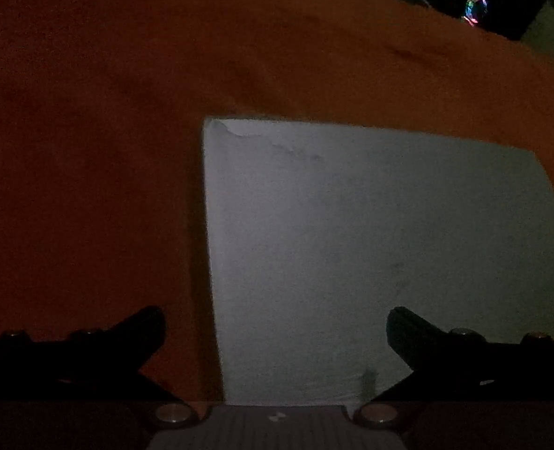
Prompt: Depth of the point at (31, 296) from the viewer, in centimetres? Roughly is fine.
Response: About 17 cm from the camera.

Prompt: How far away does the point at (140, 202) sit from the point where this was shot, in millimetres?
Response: The camera is 221 mm from the point at (140, 202).

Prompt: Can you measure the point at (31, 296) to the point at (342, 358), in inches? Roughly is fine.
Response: About 7 in apart.

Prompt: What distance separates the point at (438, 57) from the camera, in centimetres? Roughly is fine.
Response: Maybe 40 cm.

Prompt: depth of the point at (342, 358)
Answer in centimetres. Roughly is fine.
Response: Roughly 17 cm from the viewpoint.

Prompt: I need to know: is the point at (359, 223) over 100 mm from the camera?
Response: yes

